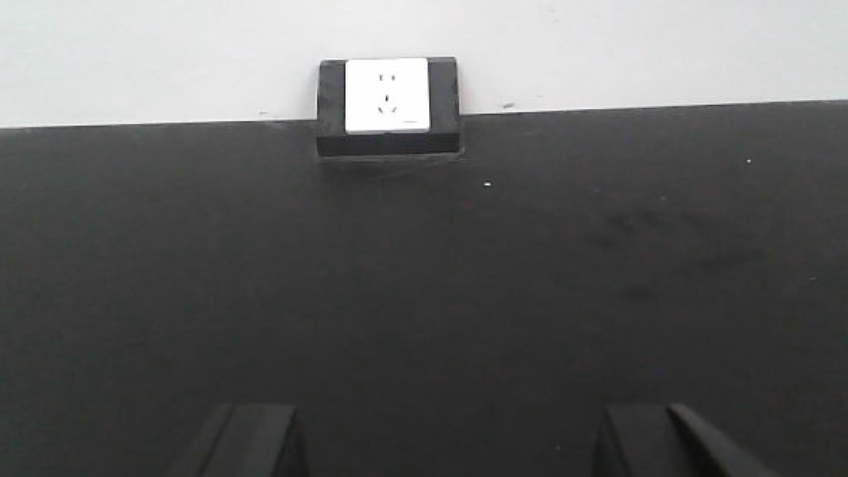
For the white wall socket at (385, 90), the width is 84 mm.
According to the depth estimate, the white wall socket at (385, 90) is 755 mm from the camera.
